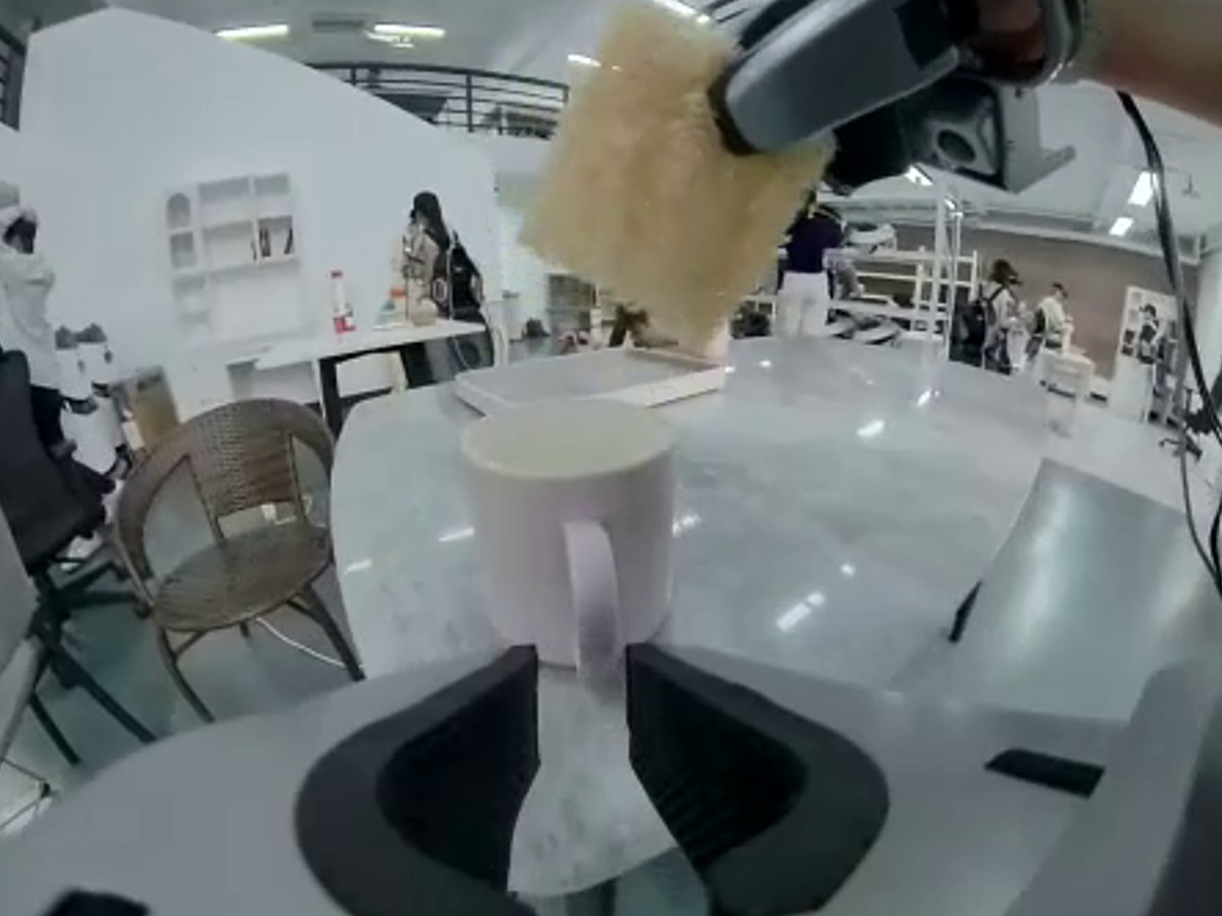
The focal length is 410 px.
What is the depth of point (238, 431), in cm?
84.0
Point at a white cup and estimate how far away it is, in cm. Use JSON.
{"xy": [564, 517], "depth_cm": 13.3}
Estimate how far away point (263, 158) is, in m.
2.106
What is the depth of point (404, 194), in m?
2.809
